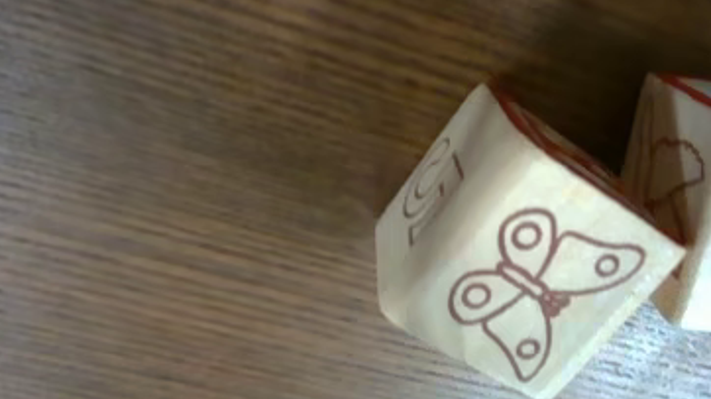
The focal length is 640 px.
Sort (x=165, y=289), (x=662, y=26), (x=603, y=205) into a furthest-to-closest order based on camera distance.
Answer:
(x=165, y=289) > (x=662, y=26) > (x=603, y=205)

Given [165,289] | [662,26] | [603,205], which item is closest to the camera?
[603,205]

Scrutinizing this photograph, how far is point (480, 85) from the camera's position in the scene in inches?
3.84

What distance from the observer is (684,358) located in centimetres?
12.1

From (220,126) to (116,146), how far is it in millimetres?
17

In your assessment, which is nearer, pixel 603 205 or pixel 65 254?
pixel 603 205

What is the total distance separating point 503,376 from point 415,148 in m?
0.040

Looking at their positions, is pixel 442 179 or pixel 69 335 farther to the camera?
pixel 69 335

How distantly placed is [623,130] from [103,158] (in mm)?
86

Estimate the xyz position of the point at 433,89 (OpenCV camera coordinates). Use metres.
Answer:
(0.013, -0.018, 0.102)

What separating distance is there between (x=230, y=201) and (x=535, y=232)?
54 millimetres

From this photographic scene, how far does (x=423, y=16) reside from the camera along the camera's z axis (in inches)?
3.83

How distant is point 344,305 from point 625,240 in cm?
5.6

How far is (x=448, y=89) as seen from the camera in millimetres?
102

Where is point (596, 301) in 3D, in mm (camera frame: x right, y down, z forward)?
(32, 13, 81)

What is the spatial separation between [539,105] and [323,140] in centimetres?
3.6

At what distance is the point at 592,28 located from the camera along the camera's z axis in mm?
97

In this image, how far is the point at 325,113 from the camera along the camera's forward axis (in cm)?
10.4

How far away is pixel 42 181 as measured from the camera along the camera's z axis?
0.110m

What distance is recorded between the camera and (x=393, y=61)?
0.329 ft

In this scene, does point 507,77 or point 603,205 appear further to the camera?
point 507,77

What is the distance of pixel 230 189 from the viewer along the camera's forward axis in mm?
110

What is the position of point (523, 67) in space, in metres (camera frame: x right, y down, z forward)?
(0.027, -0.021, 0.100)
